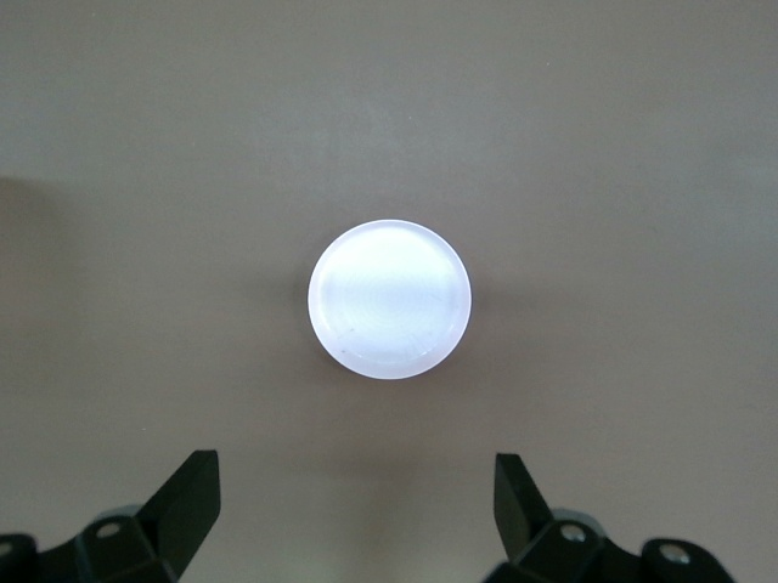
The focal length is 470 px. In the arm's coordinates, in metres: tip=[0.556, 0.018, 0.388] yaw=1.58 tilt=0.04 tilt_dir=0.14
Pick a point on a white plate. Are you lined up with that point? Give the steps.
White plate: at (390, 284)
Going straight down, the gripper lands at: (377, 293)
Error right in the image ≈ 0.016 m
Error up in the image ≈ 0.010 m
Image right, in the arm's axes = (cos(yaw), sin(yaw)) = (cos(1.58), sin(1.58)) = (-0.009, 1.000)
Image up, in the arm's axes = (-sin(yaw), cos(yaw)) = (-1.000, -0.009)
Move = error right × image right + error up × image up = 0.016 × (-0.009, 1.000) + 0.010 × (-1.000, -0.009) = (-0.010, 0.016) m
New position = tip + move = (0.556, 0.018) + (-0.010, 0.016) = (0.546, 0.034) m
Length of the move = √((-0.010)² + 0.016²) = 0.019 m
Lined up (within 0.02 m)? 0.019 < 0.02, so yes
